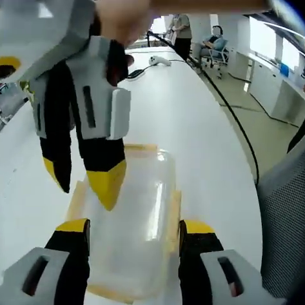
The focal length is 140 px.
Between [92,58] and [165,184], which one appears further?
[165,184]

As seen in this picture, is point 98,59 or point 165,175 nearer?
point 98,59

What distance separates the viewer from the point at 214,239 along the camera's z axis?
0.226ft

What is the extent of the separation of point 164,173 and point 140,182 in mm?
43

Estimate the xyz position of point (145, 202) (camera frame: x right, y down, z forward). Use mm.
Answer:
(-10, 76, 201)

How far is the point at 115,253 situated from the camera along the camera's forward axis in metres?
0.150

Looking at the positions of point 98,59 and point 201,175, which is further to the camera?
point 201,175

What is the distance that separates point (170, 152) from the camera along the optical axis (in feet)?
0.852

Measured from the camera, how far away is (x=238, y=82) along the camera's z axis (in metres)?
2.522

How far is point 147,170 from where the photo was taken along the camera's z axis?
23.7cm

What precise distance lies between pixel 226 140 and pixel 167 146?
0.439ft

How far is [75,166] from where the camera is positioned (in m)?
0.250

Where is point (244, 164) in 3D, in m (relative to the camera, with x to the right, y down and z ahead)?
(0.188, 0.022, 0.230)

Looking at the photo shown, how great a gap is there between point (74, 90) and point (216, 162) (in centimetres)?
24.6

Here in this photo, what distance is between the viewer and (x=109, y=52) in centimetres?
6.4

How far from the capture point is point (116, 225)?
7.02 inches

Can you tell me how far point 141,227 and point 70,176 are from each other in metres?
0.122

